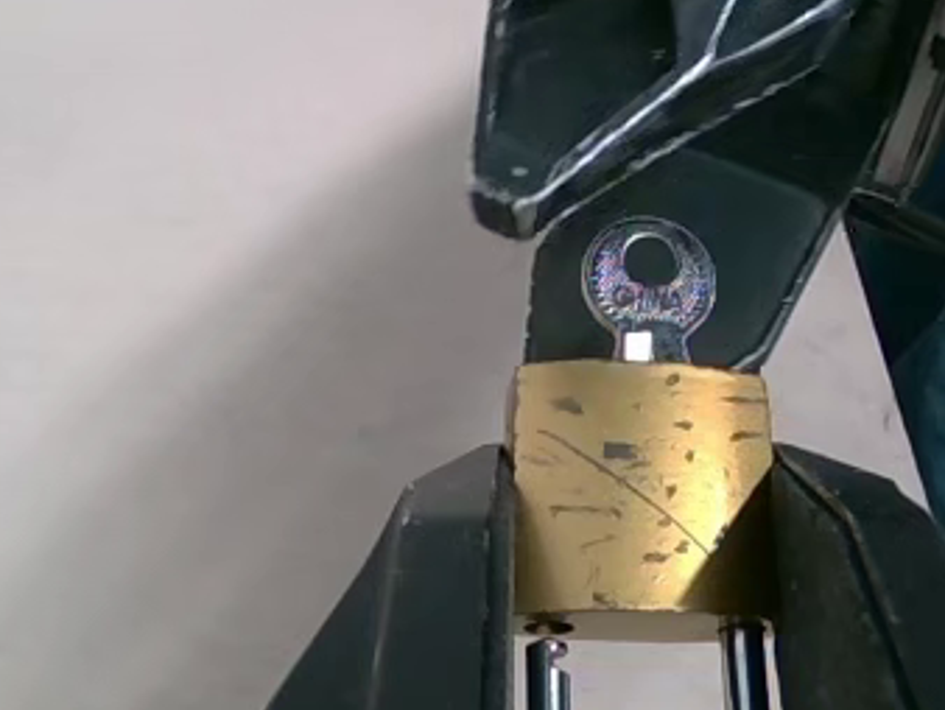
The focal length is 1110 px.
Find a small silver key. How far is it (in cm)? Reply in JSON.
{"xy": [652, 320], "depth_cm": 10.2}
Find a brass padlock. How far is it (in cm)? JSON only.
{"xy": [638, 459], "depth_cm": 9.2}
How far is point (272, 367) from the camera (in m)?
0.239
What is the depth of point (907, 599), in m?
0.070
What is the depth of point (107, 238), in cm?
24.8
